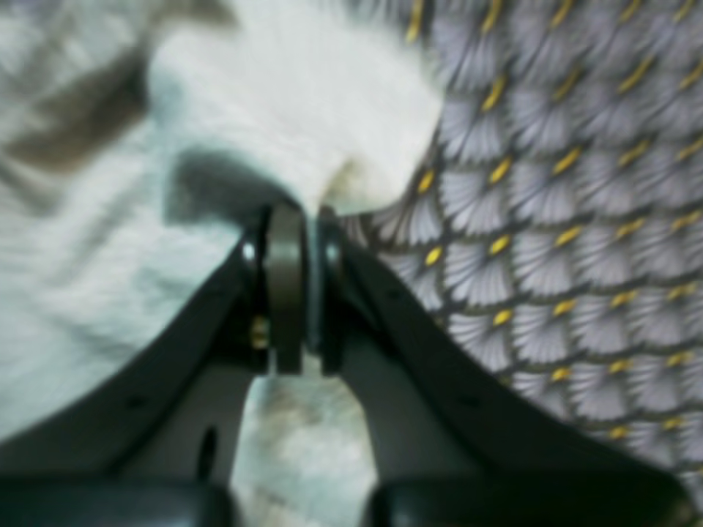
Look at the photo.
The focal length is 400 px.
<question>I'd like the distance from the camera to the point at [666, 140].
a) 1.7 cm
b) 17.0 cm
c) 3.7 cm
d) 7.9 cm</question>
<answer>b)</answer>
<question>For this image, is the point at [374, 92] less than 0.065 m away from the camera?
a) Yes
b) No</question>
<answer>b)</answer>
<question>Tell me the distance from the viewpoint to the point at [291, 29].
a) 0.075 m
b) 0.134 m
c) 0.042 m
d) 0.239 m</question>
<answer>b)</answer>
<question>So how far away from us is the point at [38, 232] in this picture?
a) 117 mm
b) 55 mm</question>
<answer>a)</answer>
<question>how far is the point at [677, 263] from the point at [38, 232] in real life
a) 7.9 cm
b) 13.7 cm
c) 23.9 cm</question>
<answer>c)</answer>
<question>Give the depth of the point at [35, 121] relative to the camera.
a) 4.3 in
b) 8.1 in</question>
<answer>a)</answer>
